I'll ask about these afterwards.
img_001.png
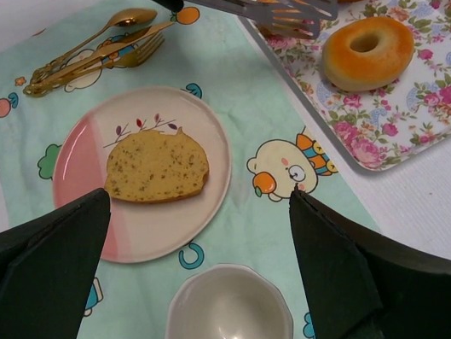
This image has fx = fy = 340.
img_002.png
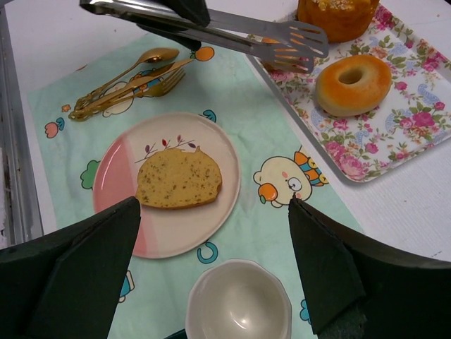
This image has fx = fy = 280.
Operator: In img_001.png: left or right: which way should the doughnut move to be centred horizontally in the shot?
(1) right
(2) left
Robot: 2
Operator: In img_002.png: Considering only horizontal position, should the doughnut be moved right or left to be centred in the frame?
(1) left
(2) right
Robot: 1
